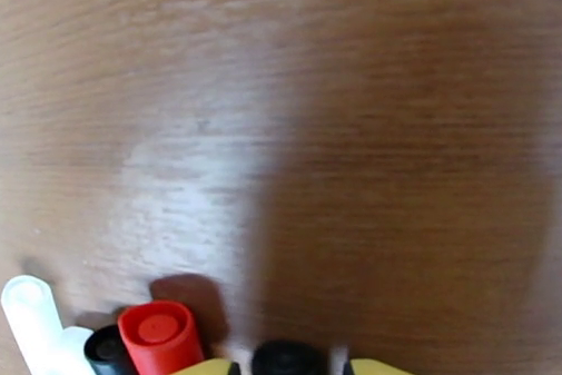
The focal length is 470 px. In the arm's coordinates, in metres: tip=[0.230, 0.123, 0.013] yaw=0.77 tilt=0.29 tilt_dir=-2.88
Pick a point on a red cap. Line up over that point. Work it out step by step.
Red cap: pixel (157, 329)
Spot straight below the gripper: (313, 370)
Error right in the picture ≈ -0.033 m
Error up in the picture ≈ 0.007 m
Picture right, in the arm's axes = (cos(yaw), sin(yaw)) = (cos(0.77), sin(0.77)) = (0.718, 0.696)
Picture up, in the arm's axes = (-sin(yaw), cos(yaw)) = (-0.696, 0.718)
Move = error right × picture right + error up × picture up = -0.033 × (0.718, 0.696) + 0.007 × (-0.696, 0.718) = (-0.029, -0.018) m
Goal = tip + move = (0.230, 0.123) + (-0.029, -0.018) = (0.201, 0.105) m
Distance to move = √((-0.029)² + (-0.018)²) = 0.034 m
Lined up to begin with (within 0.02 m)? 0.034 ≥ 0.02, so no
